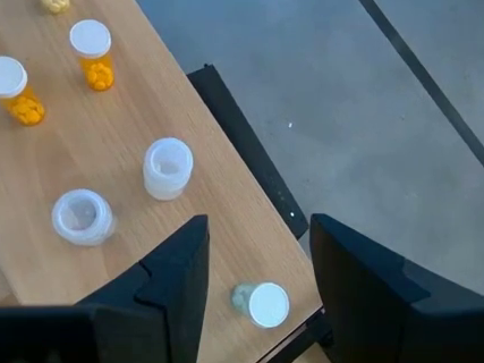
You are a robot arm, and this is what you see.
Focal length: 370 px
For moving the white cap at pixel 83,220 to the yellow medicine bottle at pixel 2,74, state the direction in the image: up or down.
Up
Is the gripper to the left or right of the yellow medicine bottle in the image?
Right
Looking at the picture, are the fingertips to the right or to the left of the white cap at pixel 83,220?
Right
